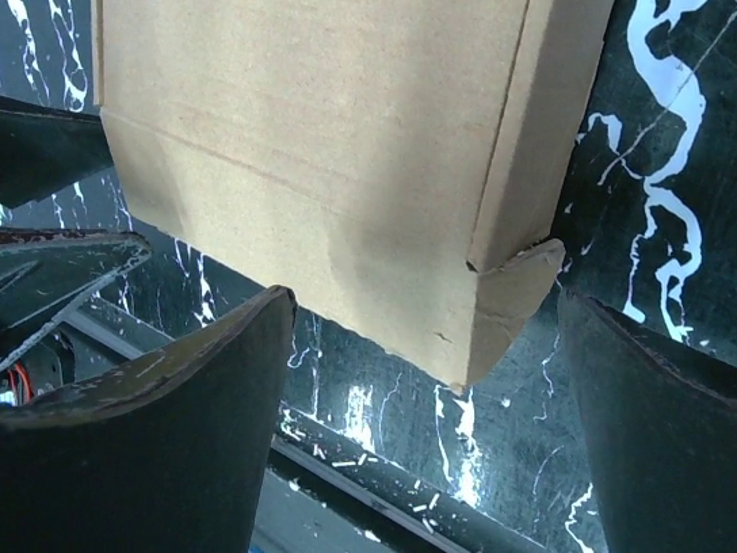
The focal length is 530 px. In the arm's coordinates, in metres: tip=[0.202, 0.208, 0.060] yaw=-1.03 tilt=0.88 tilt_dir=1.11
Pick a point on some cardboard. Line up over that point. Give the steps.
Cardboard: pixel (342, 86)
Going straight down, the gripper lands at: (427, 302)
Offset right in the picture ≈ -0.022 m
Offset up in the picture ≈ 0.060 m
Picture right, in the arm's axes = (cos(yaw), sin(yaw)) = (cos(-1.03), sin(-1.03)) = (0.515, -0.857)
Picture up, in the arm's axes = (-sin(yaw), cos(yaw)) = (0.857, 0.515)
Move = offset right · picture right + offset up · picture up = -0.022 · (0.515, -0.857) + 0.060 · (0.857, 0.515) = (0.040, 0.050) m
Target = tip + move = (0.202, 0.208) + (0.040, 0.050) = (0.242, 0.258) m
Length of the move = √(0.040² + 0.050²) = 0.064 m
Lined up before the move (within 0.02 m)? 0.064 ≥ 0.02, so no
